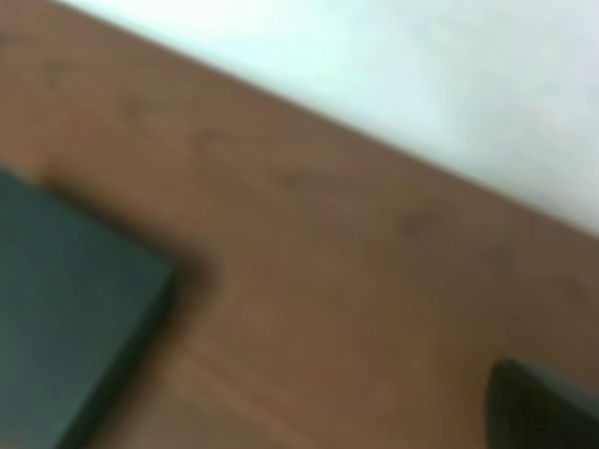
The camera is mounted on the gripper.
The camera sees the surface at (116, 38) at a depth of 68 cm.
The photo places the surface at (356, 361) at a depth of 55 cm.
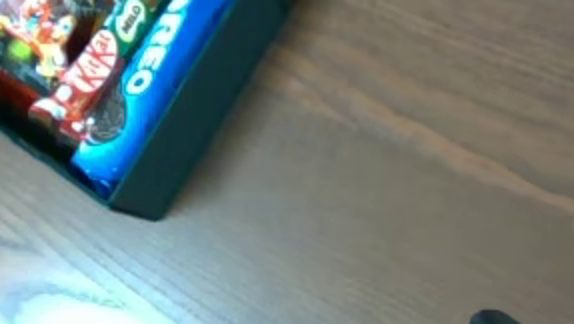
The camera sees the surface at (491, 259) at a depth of 41 cm.
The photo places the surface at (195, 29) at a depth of 39 cm.
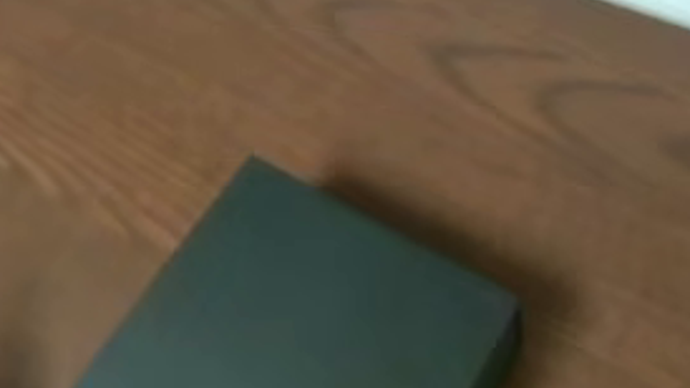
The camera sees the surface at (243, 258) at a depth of 51 cm.
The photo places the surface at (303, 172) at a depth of 63 cm.
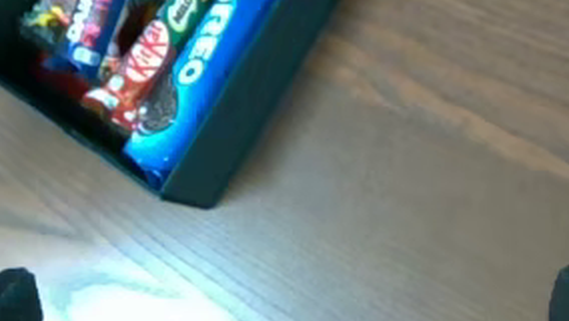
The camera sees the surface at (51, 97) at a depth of 48 cm.
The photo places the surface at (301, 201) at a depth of 45 cm.
